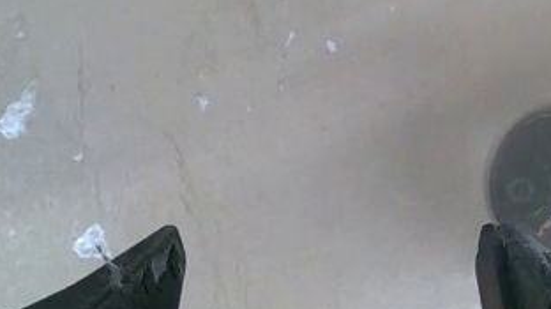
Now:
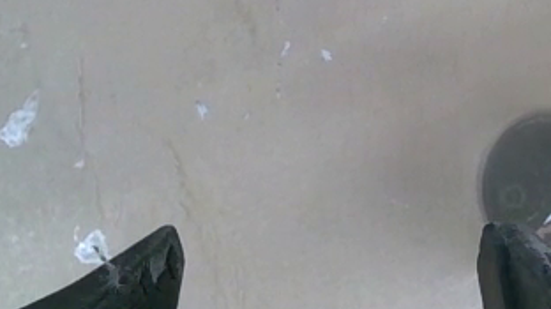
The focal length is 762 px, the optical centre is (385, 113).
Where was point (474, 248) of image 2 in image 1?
[474, 247]
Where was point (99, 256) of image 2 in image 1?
[99, 253]
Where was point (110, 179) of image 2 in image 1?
[109, 172]
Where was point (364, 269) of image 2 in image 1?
[368, 265]
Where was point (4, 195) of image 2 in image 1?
[1, 188]
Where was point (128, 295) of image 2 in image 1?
on the gripper
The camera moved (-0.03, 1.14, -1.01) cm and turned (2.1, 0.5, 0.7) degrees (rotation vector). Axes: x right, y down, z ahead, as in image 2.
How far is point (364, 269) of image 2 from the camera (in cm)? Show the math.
Same point in image 1: (368, 265)
Lens distortion: small
Without the rotation = (368, 265) rotated by (-2.1, -0.5, -0.7) degrees = (363, 295)
Shift in y = 295 - 269 = 26 px
Pixels from centre = 295 - 113 = 182 px
Depth = (focal length * move down - pixels from centre * move ahead) / shift = (762 * 1.14 - 182 * (-1.01)) / 26 = (868.68 - (-183.82)) / 26 = 1052.5 / 26 = 40.5 cm
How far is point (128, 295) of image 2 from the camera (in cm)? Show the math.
Same point in image 1: it moves with the camera, so can't triangulate
Estimated depth ≈ 11.3 cm
